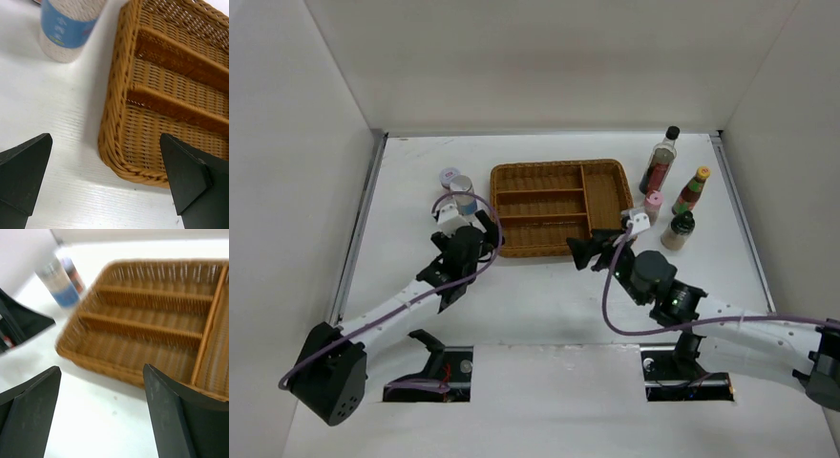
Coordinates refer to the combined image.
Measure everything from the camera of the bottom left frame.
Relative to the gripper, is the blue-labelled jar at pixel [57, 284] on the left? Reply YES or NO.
YES
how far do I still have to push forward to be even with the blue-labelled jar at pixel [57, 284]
The blue-labelled jar at pixel [57, 284] is 11.9 inches ahead.
